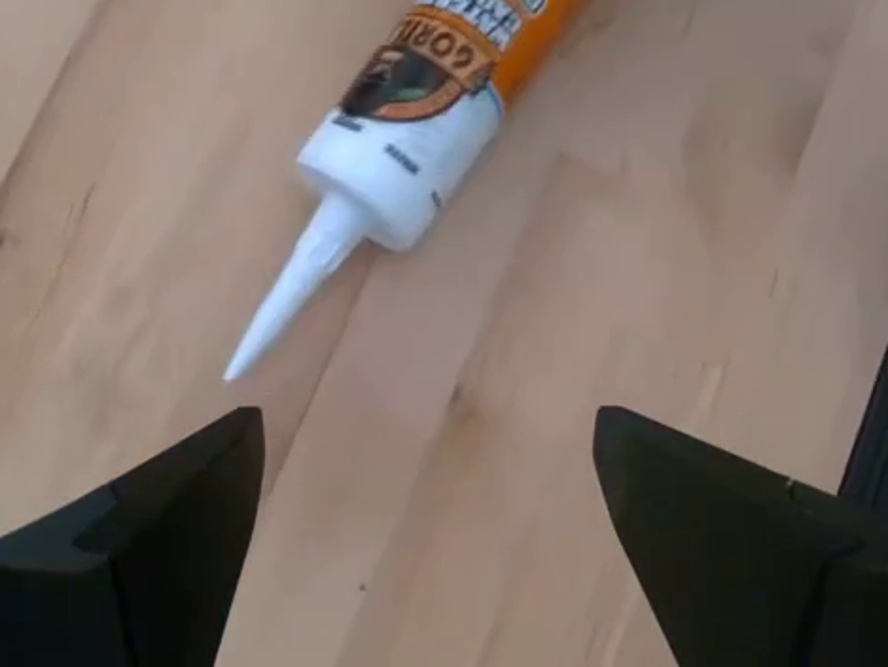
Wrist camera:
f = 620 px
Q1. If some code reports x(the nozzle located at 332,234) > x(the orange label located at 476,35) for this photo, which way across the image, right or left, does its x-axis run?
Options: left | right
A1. left

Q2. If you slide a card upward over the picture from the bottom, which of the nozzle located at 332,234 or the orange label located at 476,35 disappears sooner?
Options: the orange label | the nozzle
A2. the nozzle

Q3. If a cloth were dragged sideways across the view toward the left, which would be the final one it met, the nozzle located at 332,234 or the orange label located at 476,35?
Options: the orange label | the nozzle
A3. the nozzle

